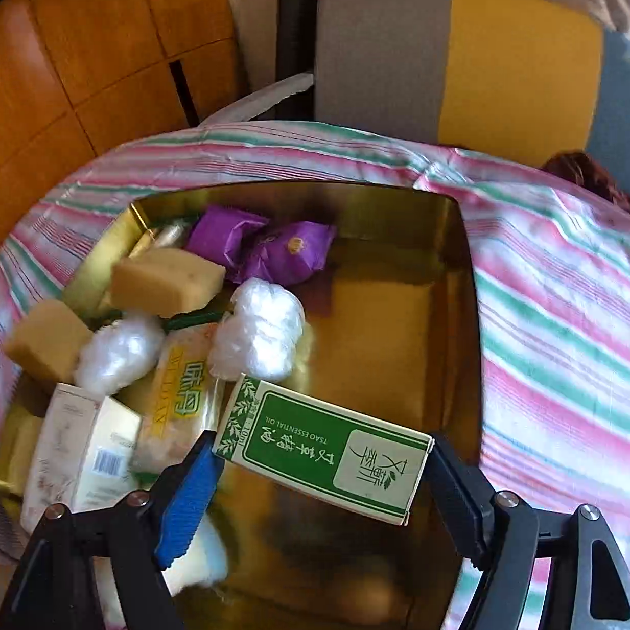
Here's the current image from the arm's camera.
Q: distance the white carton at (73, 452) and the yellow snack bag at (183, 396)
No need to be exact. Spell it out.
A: three inches
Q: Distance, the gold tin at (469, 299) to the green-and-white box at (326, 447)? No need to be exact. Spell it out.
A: four inches
